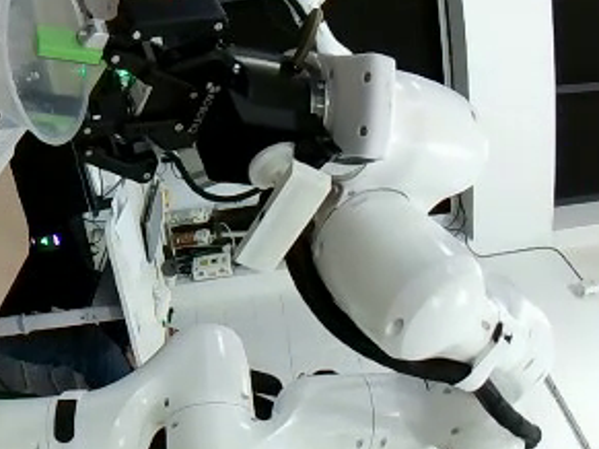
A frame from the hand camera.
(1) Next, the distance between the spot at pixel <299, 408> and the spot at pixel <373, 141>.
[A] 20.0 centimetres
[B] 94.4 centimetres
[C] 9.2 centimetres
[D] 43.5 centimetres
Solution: D
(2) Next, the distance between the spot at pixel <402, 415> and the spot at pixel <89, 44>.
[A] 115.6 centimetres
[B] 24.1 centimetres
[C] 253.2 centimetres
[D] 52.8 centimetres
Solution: D
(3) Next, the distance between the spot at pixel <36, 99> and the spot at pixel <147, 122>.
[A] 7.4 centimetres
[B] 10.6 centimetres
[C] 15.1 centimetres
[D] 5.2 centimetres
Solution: A
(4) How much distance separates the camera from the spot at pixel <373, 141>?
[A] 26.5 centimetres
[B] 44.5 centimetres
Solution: B
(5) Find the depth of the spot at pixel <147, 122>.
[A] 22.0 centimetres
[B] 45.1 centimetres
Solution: B
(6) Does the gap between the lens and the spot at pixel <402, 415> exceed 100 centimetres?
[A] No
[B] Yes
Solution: A
